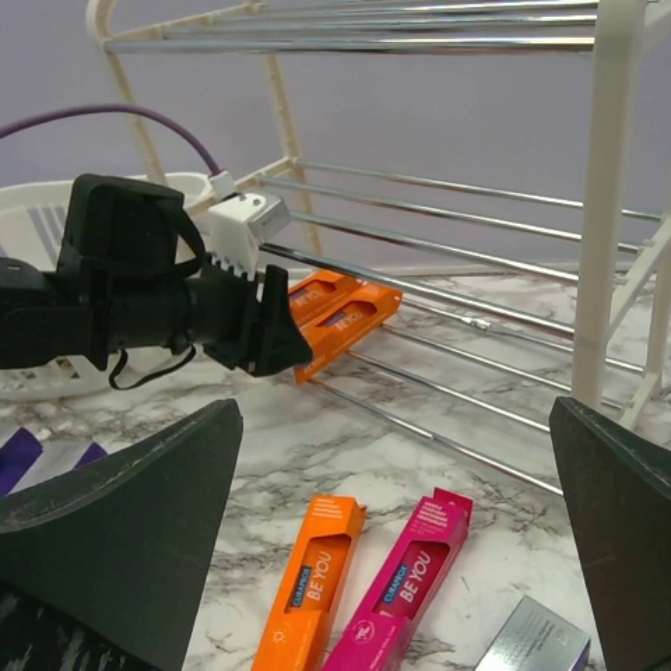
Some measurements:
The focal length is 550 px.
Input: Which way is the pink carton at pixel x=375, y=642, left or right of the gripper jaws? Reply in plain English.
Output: Left, that's it.
